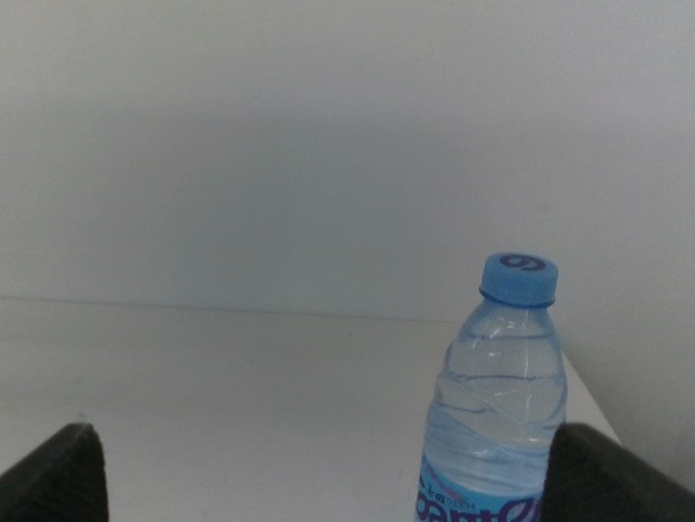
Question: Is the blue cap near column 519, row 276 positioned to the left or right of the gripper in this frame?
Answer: right

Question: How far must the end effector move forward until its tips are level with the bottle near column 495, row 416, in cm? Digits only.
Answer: 18.5

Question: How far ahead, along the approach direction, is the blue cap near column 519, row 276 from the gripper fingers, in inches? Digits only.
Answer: 7.6

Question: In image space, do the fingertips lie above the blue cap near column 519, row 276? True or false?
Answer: False.

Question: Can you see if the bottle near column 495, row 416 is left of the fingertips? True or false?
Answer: False.

